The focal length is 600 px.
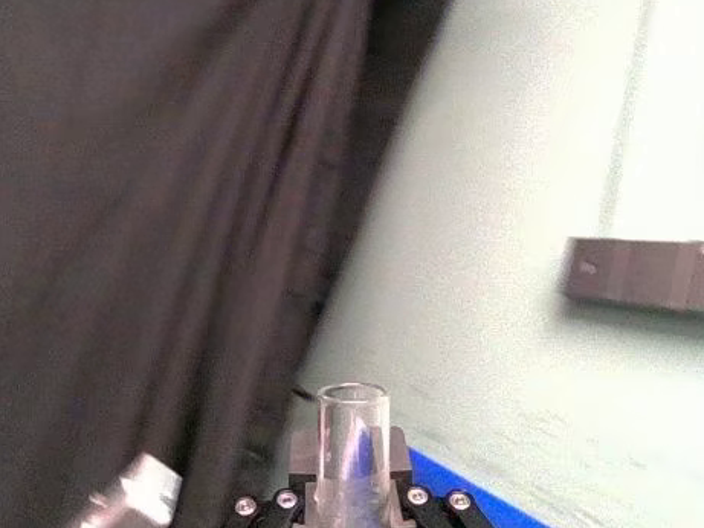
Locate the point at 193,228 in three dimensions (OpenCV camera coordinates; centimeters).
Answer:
(-30.4, -6.9, 113.2)

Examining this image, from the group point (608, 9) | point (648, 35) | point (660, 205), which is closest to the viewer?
point (660, 205)

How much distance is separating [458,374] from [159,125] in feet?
2.443

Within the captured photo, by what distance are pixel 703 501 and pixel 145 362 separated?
33.68 inches

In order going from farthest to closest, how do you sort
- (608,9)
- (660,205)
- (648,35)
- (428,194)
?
(428,194) → (608,9) → (648,35) → (660,205)

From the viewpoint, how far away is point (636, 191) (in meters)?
0.874

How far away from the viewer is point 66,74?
112.0 centimetres

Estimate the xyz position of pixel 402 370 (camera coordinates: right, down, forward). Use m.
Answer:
(0.095, 0.204, 1.181)

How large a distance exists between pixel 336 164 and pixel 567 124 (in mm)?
388

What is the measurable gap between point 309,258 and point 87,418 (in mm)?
514

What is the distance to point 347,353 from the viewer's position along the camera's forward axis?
134.5cm

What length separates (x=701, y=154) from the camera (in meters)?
0.809

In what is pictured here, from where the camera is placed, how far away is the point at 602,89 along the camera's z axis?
970mm

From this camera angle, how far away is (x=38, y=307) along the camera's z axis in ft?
3.596

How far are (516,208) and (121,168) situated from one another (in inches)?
29.46

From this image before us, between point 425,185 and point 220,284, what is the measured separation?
49.1 cm

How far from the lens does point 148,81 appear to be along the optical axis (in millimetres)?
1164

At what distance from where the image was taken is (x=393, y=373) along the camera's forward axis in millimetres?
1204

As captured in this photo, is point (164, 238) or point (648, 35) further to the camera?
point (164, 238)

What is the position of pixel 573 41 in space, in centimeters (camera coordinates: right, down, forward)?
(38.2, -38.5, 104.6)

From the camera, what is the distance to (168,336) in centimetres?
109.0

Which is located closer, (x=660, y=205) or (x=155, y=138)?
(x=660, y=205)
